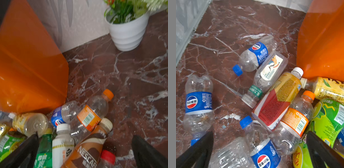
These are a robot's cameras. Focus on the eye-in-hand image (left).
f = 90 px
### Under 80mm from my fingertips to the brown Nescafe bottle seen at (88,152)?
no

